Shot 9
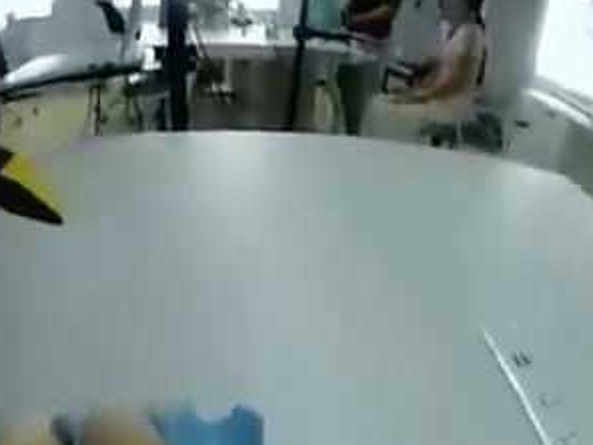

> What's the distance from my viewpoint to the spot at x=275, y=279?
approximately 13.6 inches
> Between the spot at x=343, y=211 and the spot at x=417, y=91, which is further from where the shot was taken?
the spot at x=417, y=91
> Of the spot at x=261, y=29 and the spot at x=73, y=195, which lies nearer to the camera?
the spot at x=73, y=195
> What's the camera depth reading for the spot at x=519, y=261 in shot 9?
approximately 17.6 inches
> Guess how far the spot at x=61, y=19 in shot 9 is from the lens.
approximately 130.1 inches
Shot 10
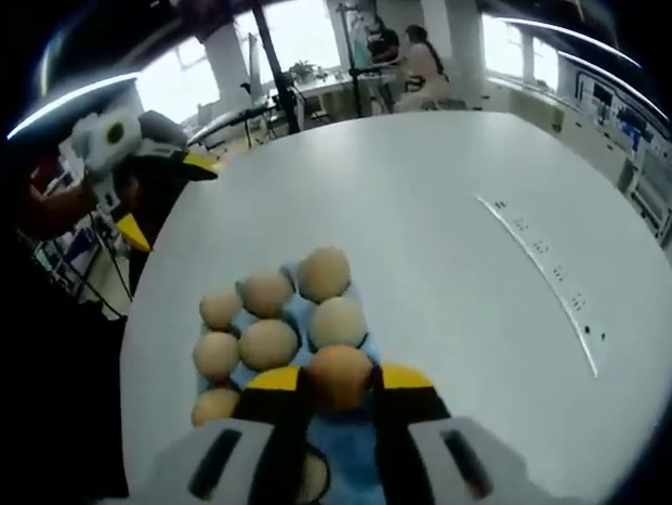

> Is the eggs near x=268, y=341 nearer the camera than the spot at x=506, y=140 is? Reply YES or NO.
YES
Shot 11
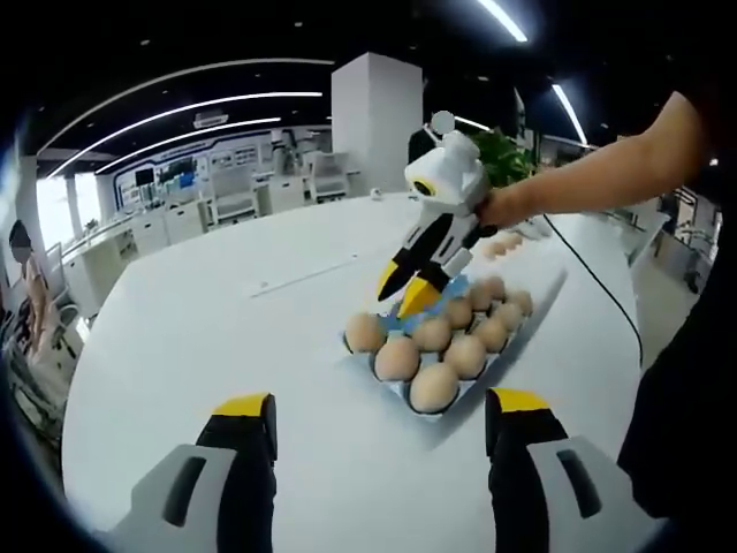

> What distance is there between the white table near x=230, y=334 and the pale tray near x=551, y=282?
approximately 23.7 inches
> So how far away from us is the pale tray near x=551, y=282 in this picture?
approximately 16.7 inches
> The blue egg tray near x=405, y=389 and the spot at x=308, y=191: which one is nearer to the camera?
the blue egg tray near x=405, y=389
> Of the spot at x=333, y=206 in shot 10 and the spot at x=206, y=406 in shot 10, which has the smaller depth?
the spot at x=206, y=406 in shot 10
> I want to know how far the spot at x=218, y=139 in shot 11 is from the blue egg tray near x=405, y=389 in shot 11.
approximately 258.6 inches
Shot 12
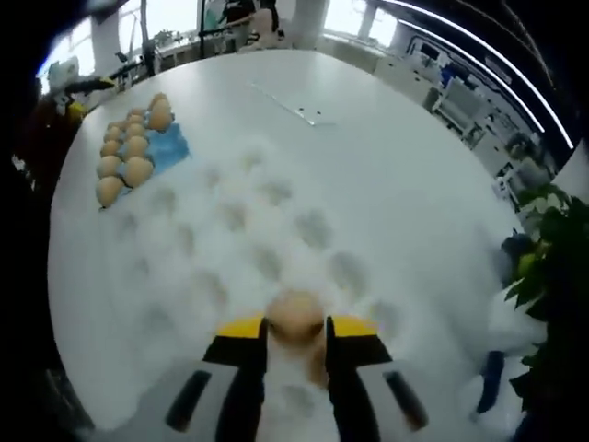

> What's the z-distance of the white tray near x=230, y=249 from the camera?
approximately 5.7 inches
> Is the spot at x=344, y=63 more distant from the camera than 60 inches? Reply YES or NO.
NO
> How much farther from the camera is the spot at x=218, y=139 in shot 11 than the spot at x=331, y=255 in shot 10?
160.3 inches
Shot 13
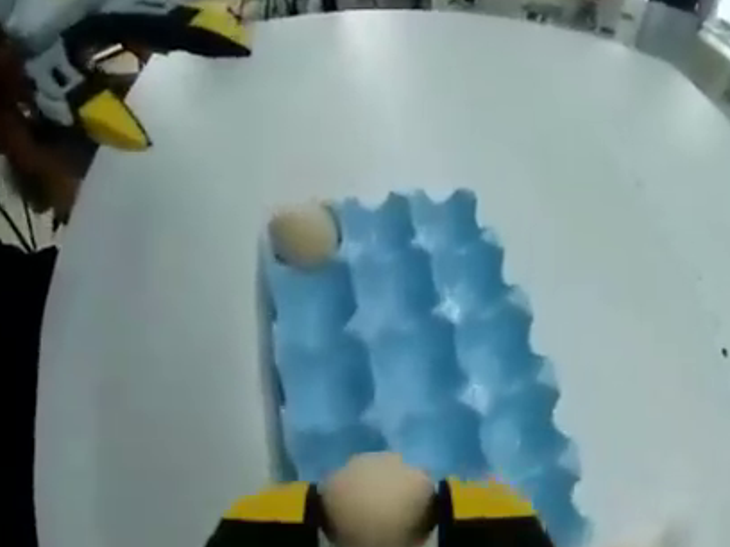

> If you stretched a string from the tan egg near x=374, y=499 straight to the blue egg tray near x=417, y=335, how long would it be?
approximately 4.6 inches
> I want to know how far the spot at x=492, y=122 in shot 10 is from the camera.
approximately 19.1 inches
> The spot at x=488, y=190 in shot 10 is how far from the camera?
approximately 10.9 inches
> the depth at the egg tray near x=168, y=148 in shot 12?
approximately 7.8 inches
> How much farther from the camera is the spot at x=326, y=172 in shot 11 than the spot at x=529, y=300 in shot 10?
97.5 inches
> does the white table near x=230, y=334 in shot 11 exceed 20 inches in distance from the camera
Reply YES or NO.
NO
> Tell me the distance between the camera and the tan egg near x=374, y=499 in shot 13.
approximately 3.6 inches
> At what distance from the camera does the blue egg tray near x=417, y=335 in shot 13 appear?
approximately 8.0 inches
